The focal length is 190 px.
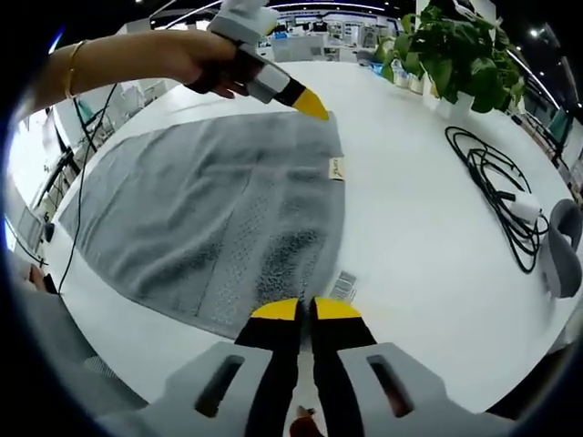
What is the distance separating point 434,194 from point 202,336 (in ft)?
0.873

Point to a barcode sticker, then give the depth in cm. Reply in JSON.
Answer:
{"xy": [344, 284], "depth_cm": 13.5}

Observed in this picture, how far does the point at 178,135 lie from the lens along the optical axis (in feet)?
1.006

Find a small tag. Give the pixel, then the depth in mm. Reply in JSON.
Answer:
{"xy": [335, 167], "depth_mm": 212}

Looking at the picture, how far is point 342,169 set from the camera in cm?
21.0

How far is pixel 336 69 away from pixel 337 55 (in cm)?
197.7

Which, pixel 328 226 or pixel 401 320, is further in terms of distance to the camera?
pixel 328 226

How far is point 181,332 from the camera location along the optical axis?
0.110 meters

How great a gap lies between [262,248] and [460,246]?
191 mm

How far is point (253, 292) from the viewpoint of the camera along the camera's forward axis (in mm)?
134

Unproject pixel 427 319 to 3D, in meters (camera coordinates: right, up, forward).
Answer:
(0.097, -0.082, 0.110)

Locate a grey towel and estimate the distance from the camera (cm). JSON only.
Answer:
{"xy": [209, 209], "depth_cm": 18.3}

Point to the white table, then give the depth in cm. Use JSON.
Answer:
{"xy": [419, 228], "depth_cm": 16.0}

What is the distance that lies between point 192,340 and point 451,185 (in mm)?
320

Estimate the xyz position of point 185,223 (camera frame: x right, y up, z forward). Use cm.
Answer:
(-12.0, -1.0, 17.4)

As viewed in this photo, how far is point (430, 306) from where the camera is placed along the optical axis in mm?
116

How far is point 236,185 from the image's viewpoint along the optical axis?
0.202m

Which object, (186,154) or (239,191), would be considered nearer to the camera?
(239,191)

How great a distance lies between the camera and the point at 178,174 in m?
0.225

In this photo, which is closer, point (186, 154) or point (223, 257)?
point (223, 257)

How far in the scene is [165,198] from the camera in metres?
0.198
